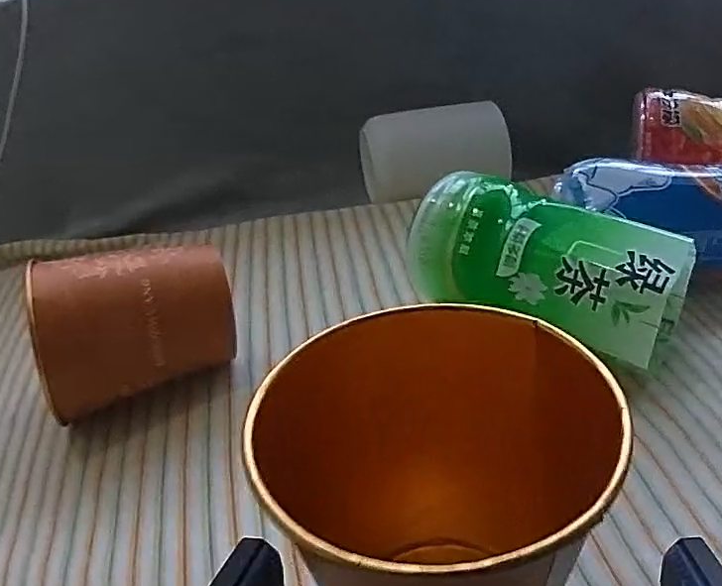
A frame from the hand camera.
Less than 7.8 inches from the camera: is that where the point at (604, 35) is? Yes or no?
no

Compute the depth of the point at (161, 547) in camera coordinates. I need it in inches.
around 7.5 inches

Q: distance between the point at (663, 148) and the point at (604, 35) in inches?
around 6.5 inches

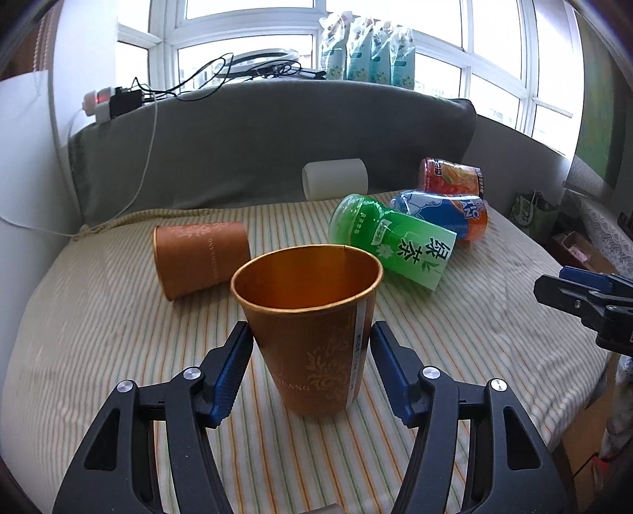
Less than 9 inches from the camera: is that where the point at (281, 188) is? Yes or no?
no

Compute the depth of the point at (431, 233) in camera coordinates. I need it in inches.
around 7.8 inches

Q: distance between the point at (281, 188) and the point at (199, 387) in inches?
around 14.9 inches

